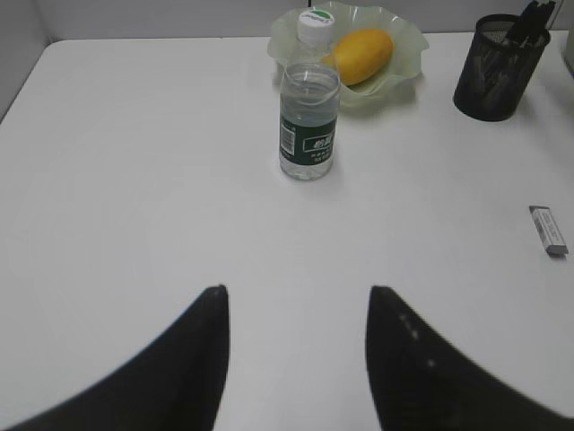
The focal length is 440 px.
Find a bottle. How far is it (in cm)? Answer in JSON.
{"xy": [311, 81], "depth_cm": 40.4}
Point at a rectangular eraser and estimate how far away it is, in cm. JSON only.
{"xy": [552, 241], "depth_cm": 42.2}
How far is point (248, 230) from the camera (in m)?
0.44
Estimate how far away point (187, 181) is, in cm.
48.0
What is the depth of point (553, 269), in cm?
41.2
